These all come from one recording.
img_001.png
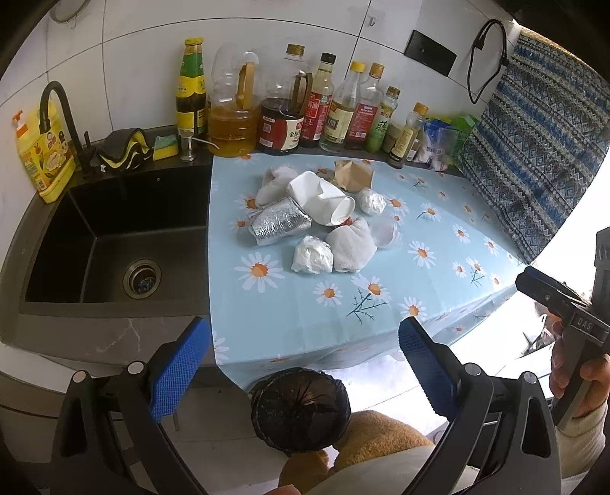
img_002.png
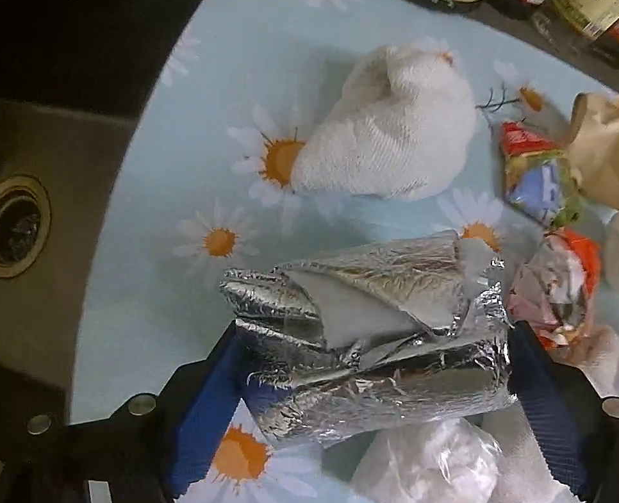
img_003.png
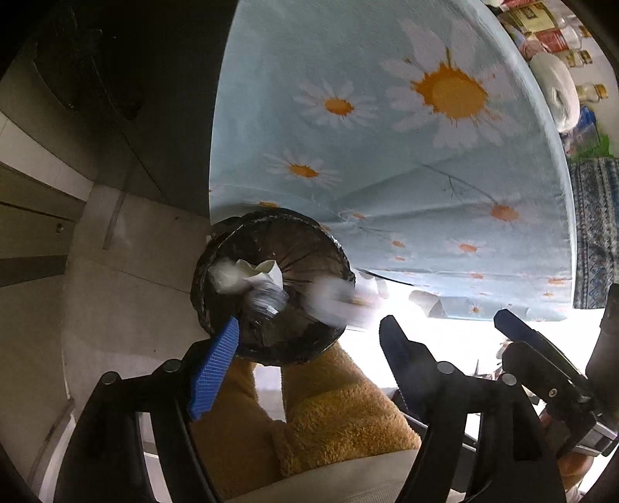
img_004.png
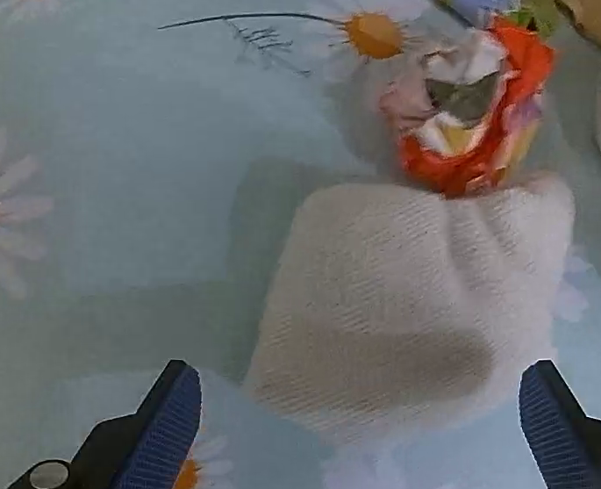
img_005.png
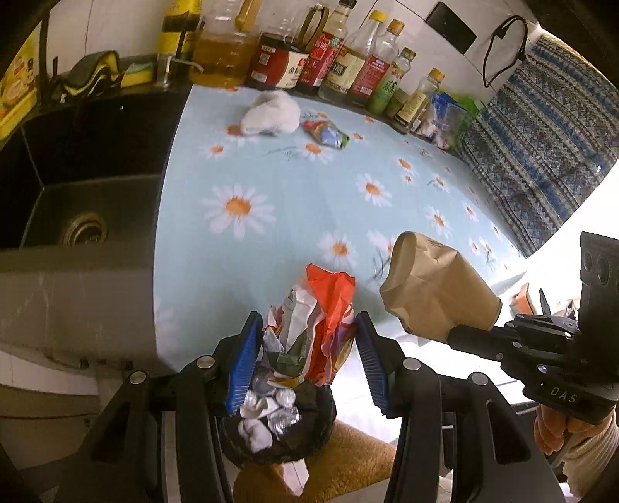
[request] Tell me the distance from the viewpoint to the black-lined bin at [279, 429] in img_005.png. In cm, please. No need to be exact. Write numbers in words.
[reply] forty-four centimetres
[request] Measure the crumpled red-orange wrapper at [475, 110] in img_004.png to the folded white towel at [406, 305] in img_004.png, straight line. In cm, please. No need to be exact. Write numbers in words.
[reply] six centimetres
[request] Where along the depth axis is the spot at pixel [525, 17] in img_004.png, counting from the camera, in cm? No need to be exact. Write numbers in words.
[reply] eighteen centimetres
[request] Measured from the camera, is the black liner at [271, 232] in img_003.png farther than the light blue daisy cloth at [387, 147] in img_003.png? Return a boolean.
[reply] true
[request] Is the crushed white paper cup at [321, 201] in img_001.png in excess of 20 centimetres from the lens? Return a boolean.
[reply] true
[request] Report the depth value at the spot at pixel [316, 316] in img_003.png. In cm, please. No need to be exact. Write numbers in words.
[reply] forty-two centimetres
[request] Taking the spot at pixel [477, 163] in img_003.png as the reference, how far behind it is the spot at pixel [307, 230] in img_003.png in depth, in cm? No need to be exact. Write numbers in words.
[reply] twenty-nine centimetres
